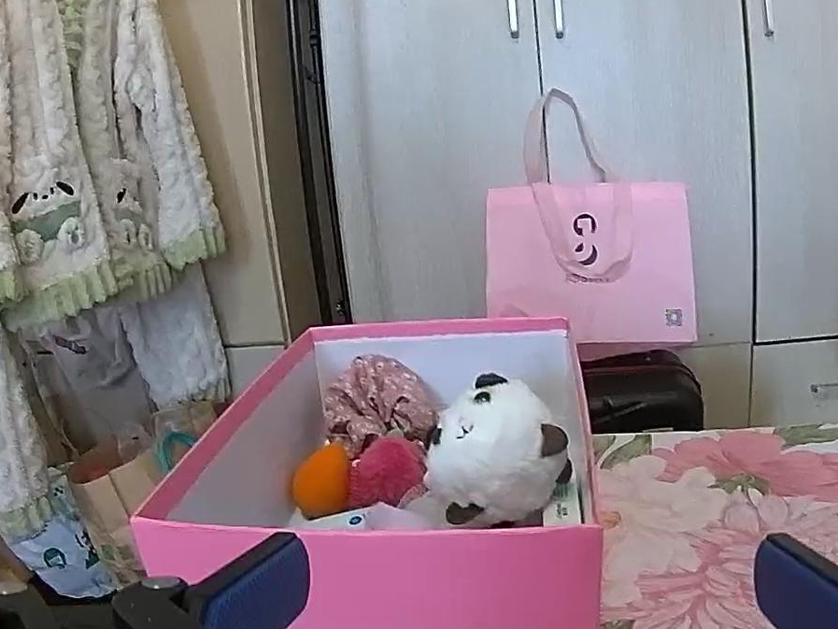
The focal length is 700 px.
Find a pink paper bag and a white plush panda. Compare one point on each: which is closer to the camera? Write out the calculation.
Pink paper bag: at (602, 257), depth ≈ 102.9 cm
White plush panda: at (498, 451), depth ≈ 35.5 cm
Depths: 35.5 < 102.9
Closer: white plush panda
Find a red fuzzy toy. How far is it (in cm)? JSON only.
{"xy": [389, 468], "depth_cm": 44.0}
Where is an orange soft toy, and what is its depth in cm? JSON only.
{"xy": [321, 480], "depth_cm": 44.6}
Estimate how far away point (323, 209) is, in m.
1.20
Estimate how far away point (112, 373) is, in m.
1.27
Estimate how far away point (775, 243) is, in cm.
114.0
